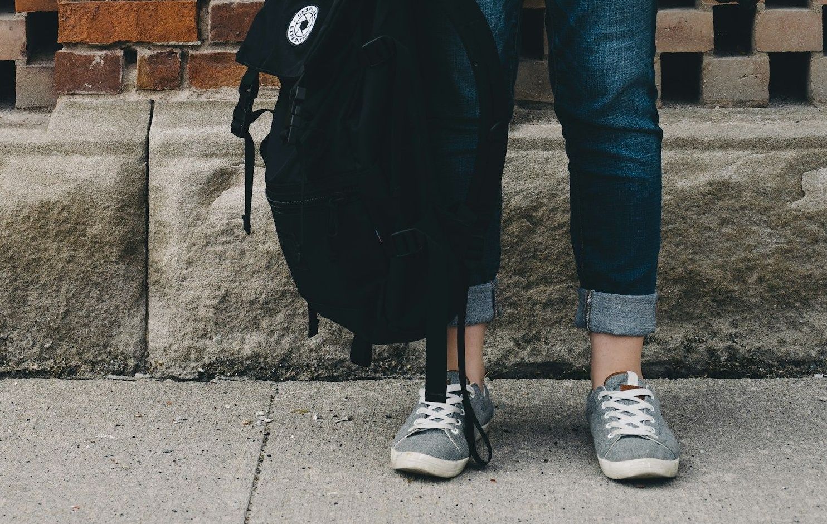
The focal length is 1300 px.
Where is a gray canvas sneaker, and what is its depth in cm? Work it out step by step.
Location: (440, 432)
Opposite edges: (403, 470), (483, 386)
Span in the image = sqrt((483 - 403)^2 + (470 - 386)^2) = 116 px
Real span: about 15.2 cm
Depth = focal length * real span / span in the image = 1300 * 15.2 / 116 = 170.3 cm
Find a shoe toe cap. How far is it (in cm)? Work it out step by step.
Location: (638, 450)
Opposite edges: (608, 449), (676, 454)
Span in the image = sqrt((676 - 608)^2 + (454 - 449)^2) = 68 px
Real span: about 8.7 cm
Depth = focal length * real span / span in the image = 1300 * 8.7 / 68 = 166.3 cm
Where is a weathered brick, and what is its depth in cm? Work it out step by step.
Location: (219, 71)
Opposite edges: (187, 66), (278, 79)
Span in the image = sqrt((278 - 187)^2 + (79 - 66)^2) = 92 px
Real span: about 14.3 cm
Depth = focal length * real span / span in the image = 1300 * 14.3 / 92 = 202.1 cm
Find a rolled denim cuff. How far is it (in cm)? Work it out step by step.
Location: (615, 313)
Opposite edges: (577, 310), (654, 316)
Span in the image = sqrt((654 - 577)^2 + (316 - 310)^2) = 77 px
Real span: about 10.3 cm
Depth = focal length * real span / span in the image = 1300 * 10.3 / 77 = 173.9 cm
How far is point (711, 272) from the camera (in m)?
2.01
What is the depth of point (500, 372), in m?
2.06
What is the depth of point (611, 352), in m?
1.75
